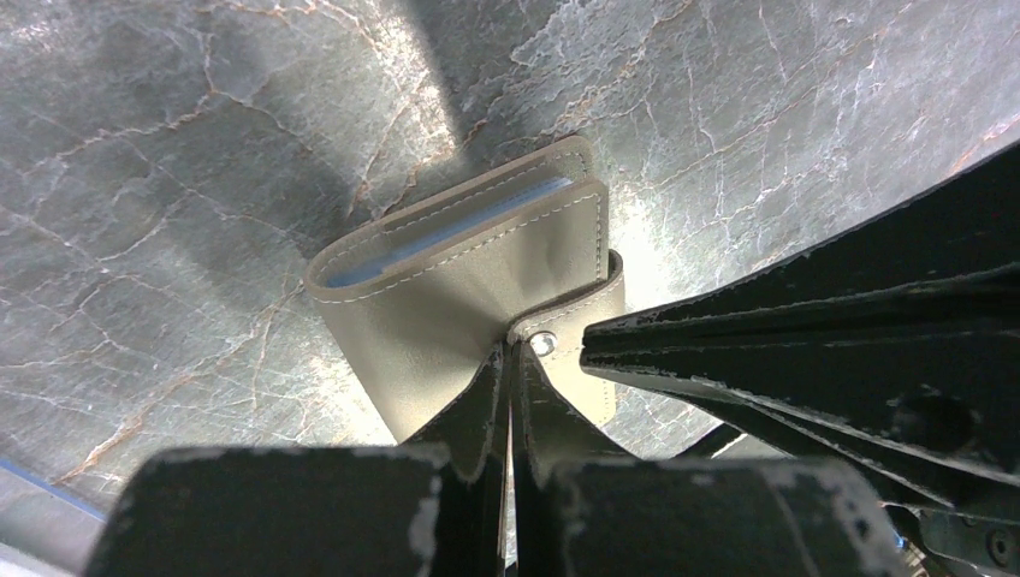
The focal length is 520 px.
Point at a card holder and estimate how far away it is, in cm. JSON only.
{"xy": [473, 263], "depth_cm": 12.7}
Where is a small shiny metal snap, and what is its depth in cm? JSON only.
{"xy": [543, 339], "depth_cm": 15.0}
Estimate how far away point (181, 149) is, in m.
0.096
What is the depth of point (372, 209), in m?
0.122
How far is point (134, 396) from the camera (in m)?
0.120
